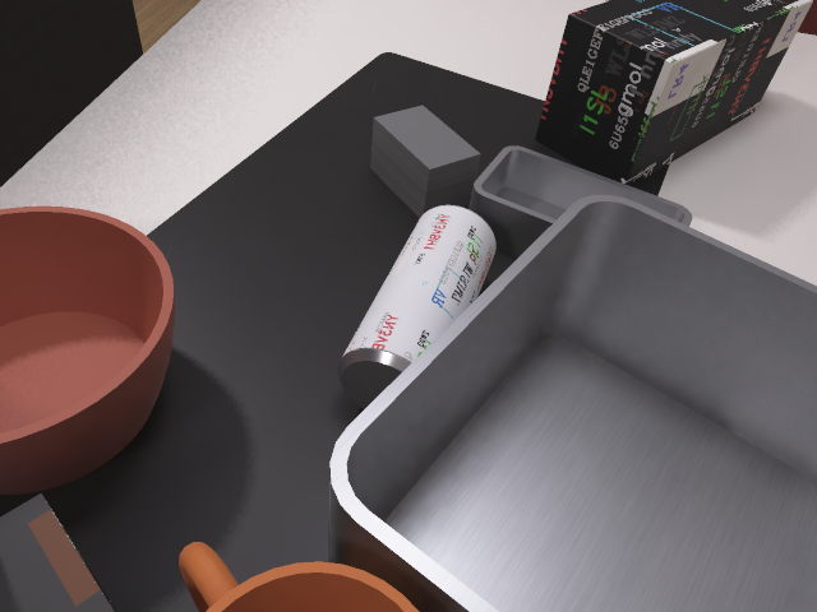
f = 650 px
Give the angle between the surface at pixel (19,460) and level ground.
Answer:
79°
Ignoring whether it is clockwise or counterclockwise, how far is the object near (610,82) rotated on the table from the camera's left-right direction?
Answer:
42°
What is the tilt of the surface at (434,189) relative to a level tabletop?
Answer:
90°
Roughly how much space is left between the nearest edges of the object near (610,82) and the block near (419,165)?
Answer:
10.6 cm
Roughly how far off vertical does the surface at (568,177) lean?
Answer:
0°
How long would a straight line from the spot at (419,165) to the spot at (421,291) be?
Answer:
13.6 cm
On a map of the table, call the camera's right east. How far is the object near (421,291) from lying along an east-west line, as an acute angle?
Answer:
71°
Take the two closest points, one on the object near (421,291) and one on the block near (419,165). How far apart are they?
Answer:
3.9 cm
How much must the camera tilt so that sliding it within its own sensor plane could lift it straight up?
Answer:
46°
